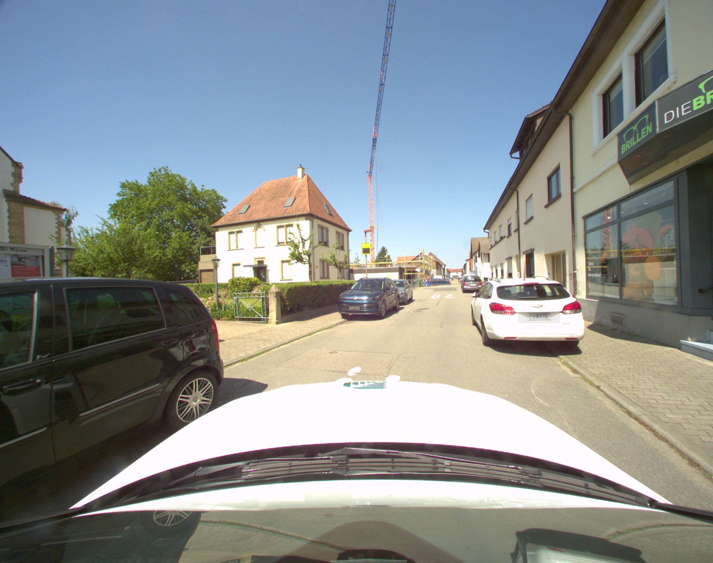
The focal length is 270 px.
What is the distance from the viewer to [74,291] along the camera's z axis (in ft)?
7.09

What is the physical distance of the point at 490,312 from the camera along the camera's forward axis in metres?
5.54

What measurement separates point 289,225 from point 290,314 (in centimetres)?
1796

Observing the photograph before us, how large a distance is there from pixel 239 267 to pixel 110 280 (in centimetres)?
2788

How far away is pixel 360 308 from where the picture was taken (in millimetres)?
10080

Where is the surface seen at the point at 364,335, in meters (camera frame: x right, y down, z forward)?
(0.10, 1.55, 7.59)

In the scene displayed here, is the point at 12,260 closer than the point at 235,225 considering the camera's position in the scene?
Yes

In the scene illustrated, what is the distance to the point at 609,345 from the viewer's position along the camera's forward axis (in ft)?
18.3

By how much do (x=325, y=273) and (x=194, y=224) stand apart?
2502 centimetres

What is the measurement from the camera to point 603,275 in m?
8.43

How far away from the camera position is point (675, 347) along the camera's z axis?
4918 millimetres

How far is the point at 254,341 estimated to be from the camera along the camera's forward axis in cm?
695

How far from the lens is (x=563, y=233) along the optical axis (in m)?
10.0

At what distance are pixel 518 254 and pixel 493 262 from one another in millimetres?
12310

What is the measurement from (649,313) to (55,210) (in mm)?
41426

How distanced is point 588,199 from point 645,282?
290 cm

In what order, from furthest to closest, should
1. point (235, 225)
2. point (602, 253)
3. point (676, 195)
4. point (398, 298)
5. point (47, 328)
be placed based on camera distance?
point (235, 225) > point (398, 298) > point (602, 253) > point (676, 195) > point (47, 328)

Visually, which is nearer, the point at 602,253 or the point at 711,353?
the point at 711,353

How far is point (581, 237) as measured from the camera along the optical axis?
28.2 feet

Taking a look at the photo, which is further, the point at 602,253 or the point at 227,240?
the point at 227,240

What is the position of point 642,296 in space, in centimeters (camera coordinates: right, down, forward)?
(685, 40, 649)

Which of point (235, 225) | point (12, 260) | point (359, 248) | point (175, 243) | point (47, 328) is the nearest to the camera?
point (47, 328)

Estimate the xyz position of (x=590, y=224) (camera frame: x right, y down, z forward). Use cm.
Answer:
(722, -173, 841)
